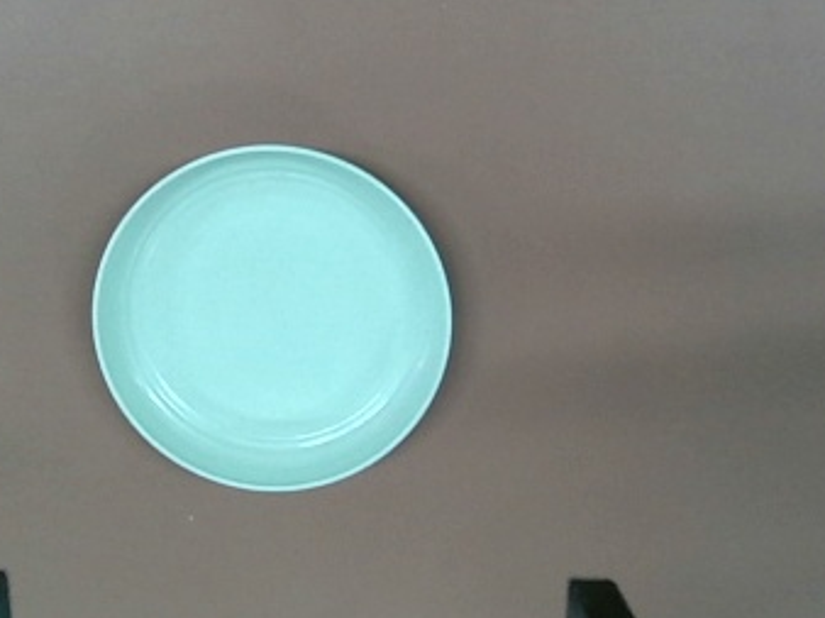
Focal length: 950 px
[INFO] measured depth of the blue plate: 0.539 meters
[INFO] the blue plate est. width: 0.197 meters
